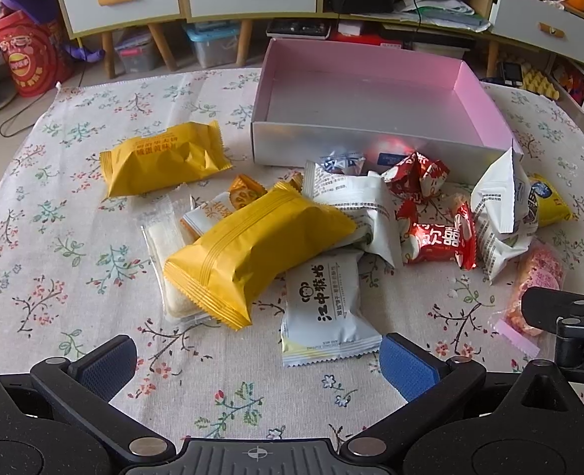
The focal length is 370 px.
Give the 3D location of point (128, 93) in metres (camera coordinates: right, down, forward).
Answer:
(-0.209, -0.189, 0.427)

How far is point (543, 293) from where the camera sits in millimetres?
140

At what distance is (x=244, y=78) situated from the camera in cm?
44.2

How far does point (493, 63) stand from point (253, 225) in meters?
1.273

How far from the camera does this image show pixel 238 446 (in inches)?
2.35

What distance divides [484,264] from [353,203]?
0.405 feet

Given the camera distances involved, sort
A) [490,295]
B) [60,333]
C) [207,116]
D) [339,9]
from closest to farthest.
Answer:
[60,333] → [490,295] → [207,116] → [339,9]

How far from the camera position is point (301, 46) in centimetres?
42.2

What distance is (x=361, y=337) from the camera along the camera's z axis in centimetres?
22.5

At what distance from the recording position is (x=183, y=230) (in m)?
0.277

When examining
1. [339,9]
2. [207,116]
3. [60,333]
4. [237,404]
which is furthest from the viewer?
[339,9]

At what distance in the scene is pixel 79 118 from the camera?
1.304 ft

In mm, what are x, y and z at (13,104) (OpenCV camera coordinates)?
(-1037, -517, 1058)

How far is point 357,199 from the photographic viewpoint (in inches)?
9.86

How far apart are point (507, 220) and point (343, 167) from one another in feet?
0.470

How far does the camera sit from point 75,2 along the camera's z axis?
0.822m

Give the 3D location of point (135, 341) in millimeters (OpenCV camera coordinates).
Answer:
(-106, 70, 232)

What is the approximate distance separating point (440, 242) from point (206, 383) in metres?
0.182

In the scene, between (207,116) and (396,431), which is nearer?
(396,431)

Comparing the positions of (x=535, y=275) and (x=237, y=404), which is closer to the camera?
(x=237, y=404)

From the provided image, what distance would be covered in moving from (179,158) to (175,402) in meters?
0.194

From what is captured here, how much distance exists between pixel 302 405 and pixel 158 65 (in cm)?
121.5

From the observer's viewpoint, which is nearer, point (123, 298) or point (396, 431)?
point (396, 431)
